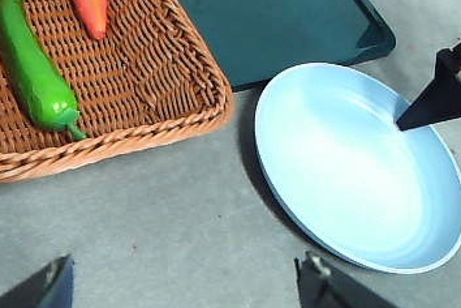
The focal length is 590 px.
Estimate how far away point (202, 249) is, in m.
0.409
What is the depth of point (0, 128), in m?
0.389
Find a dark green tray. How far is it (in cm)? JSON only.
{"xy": [268, 3], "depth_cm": 58.6}
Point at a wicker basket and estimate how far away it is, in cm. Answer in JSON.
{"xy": [100, 144], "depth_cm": 34.7}
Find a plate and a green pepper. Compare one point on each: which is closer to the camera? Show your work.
Plate: pixel (348, 179), depth ≈ 49.8 cm
Green pepper: pixel (29, 54), depth ≈ 39.0 cm
Compare the depths: 39.0 < 49.8
Closer: green pepper
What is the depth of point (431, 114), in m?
0.507
